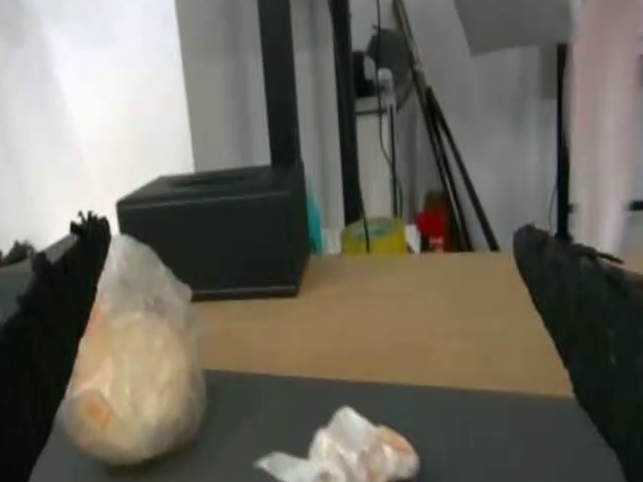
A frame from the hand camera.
closer one (the point at (x=124, y=165), the tissue seen at (x=342, y=465)): the tissue seen at (x=342, y=465)
closer one (the point at (x=507, y=162), the point at (x=276, y=357)): the point at (x=276, y=357)
closer one (the point at (x=470, y=320), the point at (x=579, y=321)): the point at (x=579, y=321)
closer one (the point at (x=288, y=317), the point at (x=505, y=400)): the point at (x=505, y=400)
